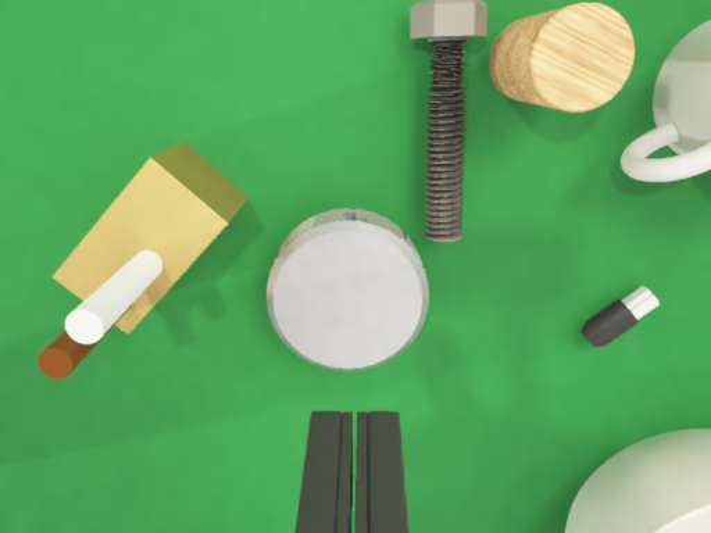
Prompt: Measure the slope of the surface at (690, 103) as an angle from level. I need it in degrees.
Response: 87 degrees.

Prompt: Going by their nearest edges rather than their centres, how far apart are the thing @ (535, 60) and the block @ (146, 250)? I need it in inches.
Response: 5.6 in.

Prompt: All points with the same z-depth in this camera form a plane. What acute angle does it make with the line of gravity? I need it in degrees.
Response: 71 degrees.

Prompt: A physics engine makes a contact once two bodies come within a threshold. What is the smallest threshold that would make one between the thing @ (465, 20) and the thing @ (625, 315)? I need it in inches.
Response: 3.8 in.

